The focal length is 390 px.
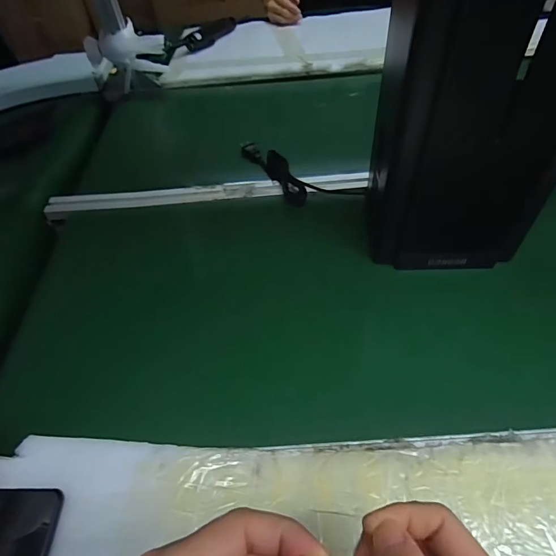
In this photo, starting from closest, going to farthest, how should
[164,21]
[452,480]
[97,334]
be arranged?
1. [452,480]
2. [97,334]
3. [164,21]

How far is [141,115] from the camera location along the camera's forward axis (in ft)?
2.949

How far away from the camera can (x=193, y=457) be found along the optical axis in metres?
0.390

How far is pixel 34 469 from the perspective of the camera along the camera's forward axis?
390 millimetres

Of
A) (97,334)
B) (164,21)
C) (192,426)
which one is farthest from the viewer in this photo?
(164,21)

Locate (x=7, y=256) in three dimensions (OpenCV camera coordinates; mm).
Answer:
(-439, -34, 636)

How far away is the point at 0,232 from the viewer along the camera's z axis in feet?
2.310

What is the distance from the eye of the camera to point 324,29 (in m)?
1.097

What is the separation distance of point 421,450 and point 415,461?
0.038ft

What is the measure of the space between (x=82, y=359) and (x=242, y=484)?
373 mm

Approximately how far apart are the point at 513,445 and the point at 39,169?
85.1cm

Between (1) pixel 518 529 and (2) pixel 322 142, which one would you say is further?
(2) pixel 322 142

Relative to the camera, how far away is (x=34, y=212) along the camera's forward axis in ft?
2.207

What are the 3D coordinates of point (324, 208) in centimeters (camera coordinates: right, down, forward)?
(7.7, -11.6, 65.8)

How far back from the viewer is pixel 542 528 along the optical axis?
334 millimetres

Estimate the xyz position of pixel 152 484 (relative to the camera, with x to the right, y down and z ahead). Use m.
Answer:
(-0.122, 0.200, 0.379)

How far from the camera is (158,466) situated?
38.8cm

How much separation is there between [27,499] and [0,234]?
0.471 meters

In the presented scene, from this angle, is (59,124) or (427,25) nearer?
(427,25)

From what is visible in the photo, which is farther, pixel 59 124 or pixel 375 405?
pixel 59 124

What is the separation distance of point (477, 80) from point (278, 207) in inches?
14.56

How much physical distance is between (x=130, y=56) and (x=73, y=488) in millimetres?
890

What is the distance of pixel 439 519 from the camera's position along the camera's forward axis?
0.680ft
